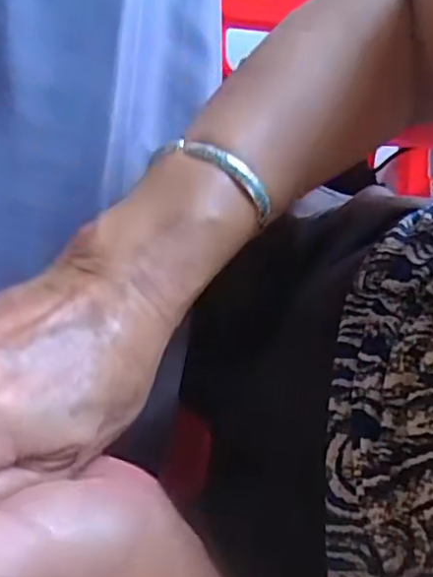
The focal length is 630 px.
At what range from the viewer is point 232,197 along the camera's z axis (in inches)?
10.14

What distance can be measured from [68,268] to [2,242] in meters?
0.10

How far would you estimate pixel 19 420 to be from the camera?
0.19m

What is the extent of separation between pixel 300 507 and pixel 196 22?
0.34 m

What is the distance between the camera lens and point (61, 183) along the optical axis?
1.096ft

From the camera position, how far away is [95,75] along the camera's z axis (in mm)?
346

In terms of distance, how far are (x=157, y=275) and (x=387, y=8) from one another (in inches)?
6.71

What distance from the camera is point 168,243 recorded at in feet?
0.81

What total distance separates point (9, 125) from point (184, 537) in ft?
0.76

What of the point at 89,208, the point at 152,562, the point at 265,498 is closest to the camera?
the point at 152,562

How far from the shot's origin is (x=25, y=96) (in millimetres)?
341

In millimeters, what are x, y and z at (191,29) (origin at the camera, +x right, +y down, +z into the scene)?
(-17, -175, 429)

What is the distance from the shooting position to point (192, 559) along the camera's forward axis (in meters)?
0.21

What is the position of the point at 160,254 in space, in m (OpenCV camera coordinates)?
(-0.021, -0.013, 0.244)

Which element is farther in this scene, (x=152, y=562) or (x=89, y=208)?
(x=89, y=208)

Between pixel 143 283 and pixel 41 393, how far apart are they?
0.06 metres

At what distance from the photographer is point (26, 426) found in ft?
0.62

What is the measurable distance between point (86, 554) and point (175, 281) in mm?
104

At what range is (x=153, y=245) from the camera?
0.801 ft

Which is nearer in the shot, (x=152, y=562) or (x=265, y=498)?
(x=152, y=562)

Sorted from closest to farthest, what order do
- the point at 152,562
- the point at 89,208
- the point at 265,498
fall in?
the point at 152,562, the point at 89,208, the point at 265,498

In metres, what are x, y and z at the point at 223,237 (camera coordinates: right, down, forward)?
(0.003, -0.020, 0.254)
